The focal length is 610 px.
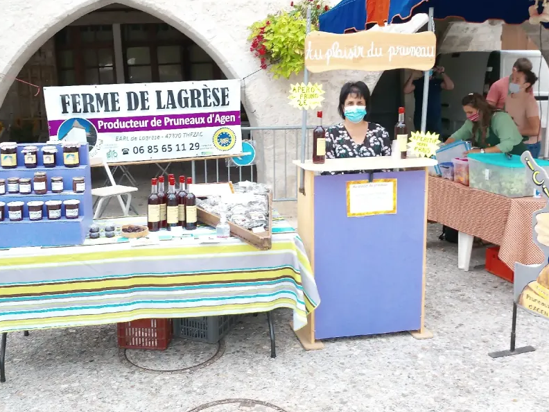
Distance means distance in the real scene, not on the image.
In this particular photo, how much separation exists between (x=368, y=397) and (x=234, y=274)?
1061mm

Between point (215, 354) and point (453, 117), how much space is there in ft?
24.5

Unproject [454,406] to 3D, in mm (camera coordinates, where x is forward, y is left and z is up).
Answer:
(3439, -995, -1107)

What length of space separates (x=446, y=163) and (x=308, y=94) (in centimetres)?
246

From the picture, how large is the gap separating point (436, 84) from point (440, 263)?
4783mm

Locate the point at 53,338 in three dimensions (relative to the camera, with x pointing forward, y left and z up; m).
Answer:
(4.31, 1.59, -0.95)

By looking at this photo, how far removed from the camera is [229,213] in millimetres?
4045

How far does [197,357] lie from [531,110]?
436 cm

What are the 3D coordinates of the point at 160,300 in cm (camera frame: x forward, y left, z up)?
(373, 70, -58)

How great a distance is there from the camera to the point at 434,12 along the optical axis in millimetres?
6398

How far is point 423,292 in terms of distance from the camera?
167 inches

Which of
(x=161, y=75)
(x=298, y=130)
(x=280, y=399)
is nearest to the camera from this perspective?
(x=280, y=399)

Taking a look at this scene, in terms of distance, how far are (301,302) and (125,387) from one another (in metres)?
1.18

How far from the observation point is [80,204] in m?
3.77

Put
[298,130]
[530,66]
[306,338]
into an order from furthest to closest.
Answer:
1. [298,130]
2. [530,66]
3. [306,338]

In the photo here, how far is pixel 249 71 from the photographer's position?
7098 millimetres

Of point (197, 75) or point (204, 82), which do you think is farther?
point (197, 75)

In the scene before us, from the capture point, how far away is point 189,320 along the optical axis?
4.21 metres

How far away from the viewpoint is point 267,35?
6.71 metres

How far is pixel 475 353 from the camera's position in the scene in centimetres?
406

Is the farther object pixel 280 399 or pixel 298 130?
pixel 298 130

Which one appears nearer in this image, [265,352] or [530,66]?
[265,352]

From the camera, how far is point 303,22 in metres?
6.68
